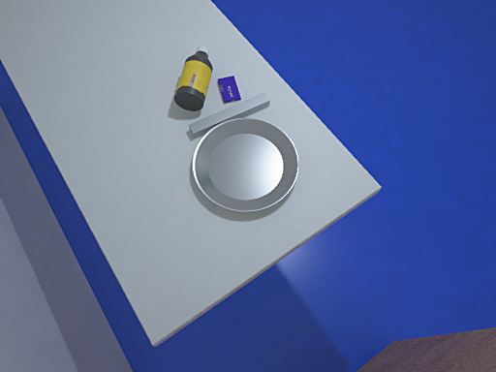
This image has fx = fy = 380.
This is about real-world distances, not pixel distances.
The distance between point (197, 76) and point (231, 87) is 8.7 cm.
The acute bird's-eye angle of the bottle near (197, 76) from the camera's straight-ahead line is 10°.
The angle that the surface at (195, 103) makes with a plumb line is 0°.
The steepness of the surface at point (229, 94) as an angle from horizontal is 1°.
